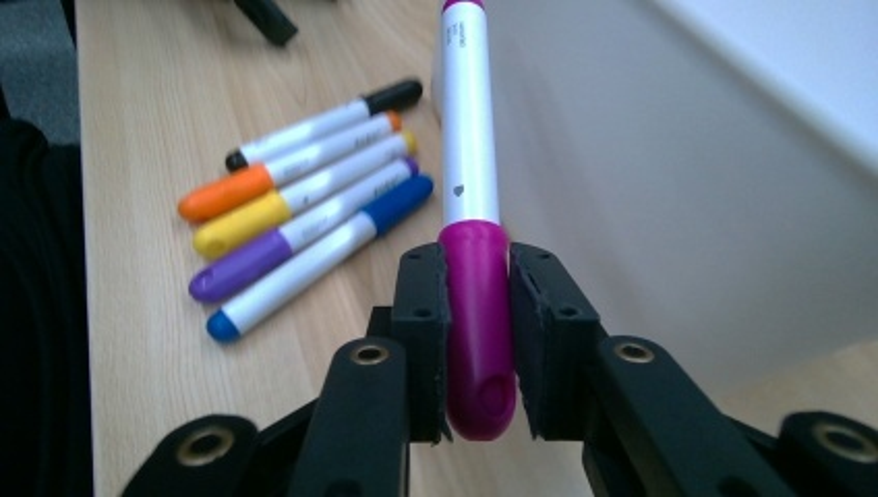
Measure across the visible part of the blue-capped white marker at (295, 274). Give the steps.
Actual size ≈ 13.2 cm
Endpoints: (212, 334), (429, 179)
Size in pixels = √((429 - 212)² + (334 - 179)²) = 267 px
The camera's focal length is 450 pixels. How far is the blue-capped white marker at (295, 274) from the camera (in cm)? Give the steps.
Distance = focal length × actual size / size in pixels = 450 × 13.2 / 267 = 22.2 cm
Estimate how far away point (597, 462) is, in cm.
7.0
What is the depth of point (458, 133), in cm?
14.1
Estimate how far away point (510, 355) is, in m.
0.094
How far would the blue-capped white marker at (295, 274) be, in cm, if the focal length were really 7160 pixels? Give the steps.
Distance = focal length × actual size / size in pixels = 7160 × 13.2 / 267 = 354.0 cm
